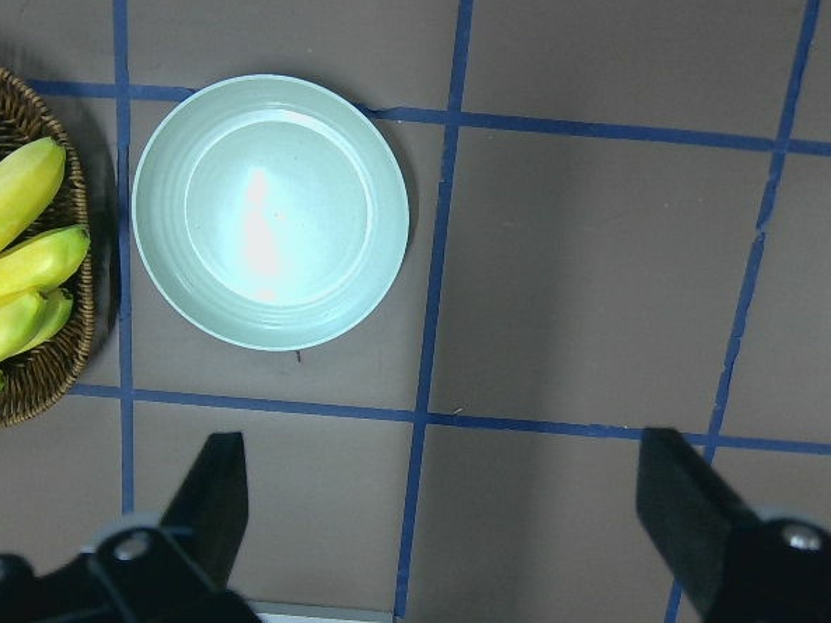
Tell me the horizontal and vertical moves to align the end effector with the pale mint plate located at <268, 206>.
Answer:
Go 11.1 cm left and 2.8 cm up.
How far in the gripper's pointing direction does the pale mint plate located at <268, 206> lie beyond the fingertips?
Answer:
33.2 cm along the approach axis.
